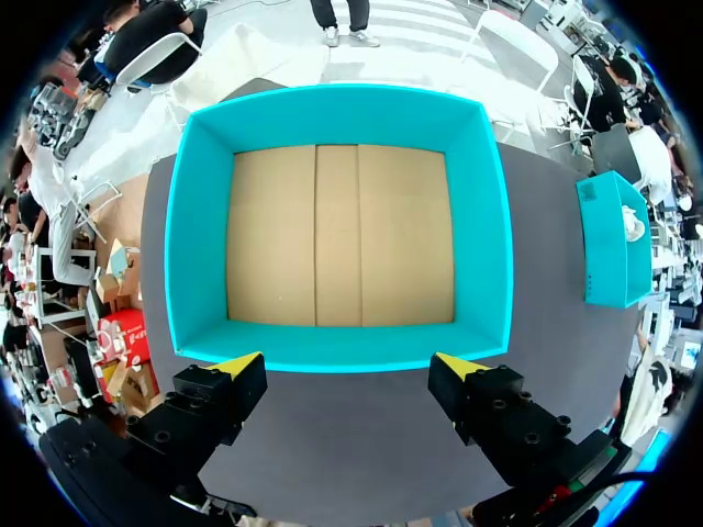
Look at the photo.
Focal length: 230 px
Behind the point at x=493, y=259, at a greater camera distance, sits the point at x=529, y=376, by 11.6 centimeters.
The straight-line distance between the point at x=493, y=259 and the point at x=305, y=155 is 30.4 centimeters.
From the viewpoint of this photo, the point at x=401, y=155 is 33.1 centimeters away.
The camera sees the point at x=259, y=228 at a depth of 33.1 centimeters.
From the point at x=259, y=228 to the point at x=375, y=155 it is 21.1 centimeters.
